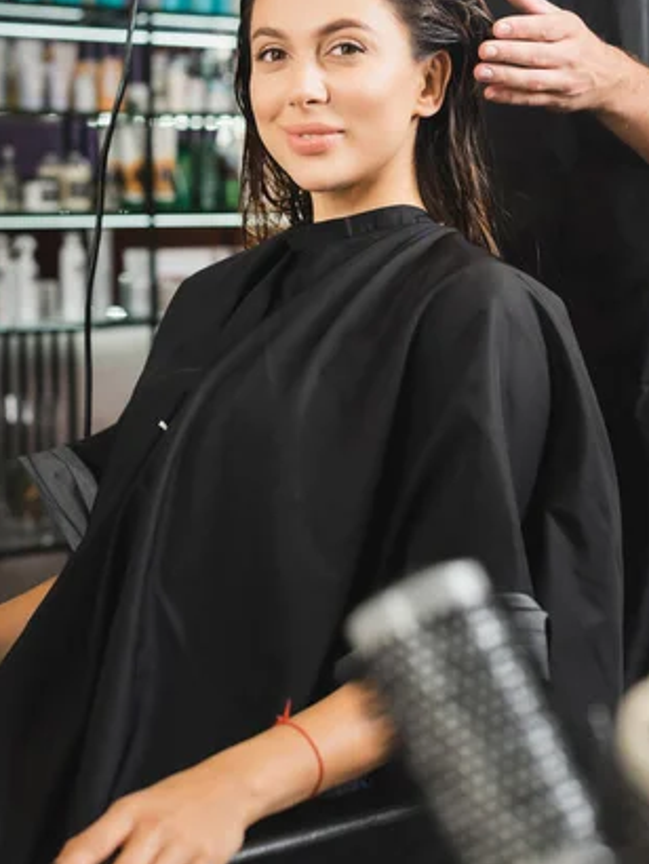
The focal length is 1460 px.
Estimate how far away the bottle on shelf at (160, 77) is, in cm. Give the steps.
Opposite edges: (160, 50), (158, 111)
True span ~ 21.3 cm
Span in the image = sqrt((160 - 158)**2 + (111 - 50)**2) = 61 px
Distance from the camera = focal length * true span / span in the image = 1460 * 21.3 / 61 = 509.8 cm
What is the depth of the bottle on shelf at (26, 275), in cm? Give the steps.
Opposite edges: (25, 233), (29, 327)
True span ~ 31.0 cm
Span in the image = sqrt((29 - 25)**2 + (327 - 233)**2) = 94 px
Distance from the camera = focal length * true span / span in the image = 1460 * 31.0 / 94 = 481.5 cm
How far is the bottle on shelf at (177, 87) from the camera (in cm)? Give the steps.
Opposite edges: (178, 54), (177, 113)
True span ~ 20.5 cm
Span in the image = sqrt((178 - 177)**2 + (113 - 54)**2) = 59 px
Distance from the camera = focal length * true span / span in the image = 1460 * 20.5 / 59 = 507.3 cm
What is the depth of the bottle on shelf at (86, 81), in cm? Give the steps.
Opposite edges: (84, 56), (84, 114)
True span ~ 19.5 cm
Span in the image = 114 - 56 = 58 px
Distance from the camera = focal length * true span / span in the image = 1460 * 19.5 / 58 = 490.9 cm
